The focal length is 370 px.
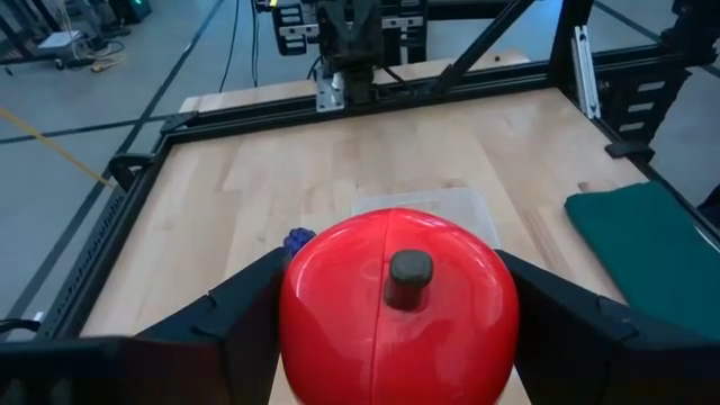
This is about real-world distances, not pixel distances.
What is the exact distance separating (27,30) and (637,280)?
5.399 m

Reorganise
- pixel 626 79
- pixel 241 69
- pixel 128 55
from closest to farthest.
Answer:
pixel 626 79 → pixel 241 69 → pixel 128 55

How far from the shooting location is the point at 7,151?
2498 mm

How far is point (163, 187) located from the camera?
587 mm

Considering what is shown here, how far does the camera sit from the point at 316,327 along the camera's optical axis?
0.070 meters

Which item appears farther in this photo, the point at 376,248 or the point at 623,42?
the point at 623,42

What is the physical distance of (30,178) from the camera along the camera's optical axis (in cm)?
223.0

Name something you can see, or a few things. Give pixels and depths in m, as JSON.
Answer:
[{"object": "dark stem", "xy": [408, 278], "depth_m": 0.062}]

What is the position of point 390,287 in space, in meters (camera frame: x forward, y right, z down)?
(0.066, 0.005, 0.015)

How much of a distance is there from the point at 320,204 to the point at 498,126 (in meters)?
0.322

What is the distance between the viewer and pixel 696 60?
655mm

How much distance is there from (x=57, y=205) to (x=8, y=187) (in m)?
0.488

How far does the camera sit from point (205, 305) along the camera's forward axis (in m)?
0.070

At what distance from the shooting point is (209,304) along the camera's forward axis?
0.071m

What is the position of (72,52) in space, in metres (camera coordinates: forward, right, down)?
(3.503, -2.825, -1.494)

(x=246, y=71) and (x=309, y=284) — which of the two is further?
(x=246, y=71)

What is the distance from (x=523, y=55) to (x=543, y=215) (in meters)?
0.445

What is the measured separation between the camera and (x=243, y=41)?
11.240 ft
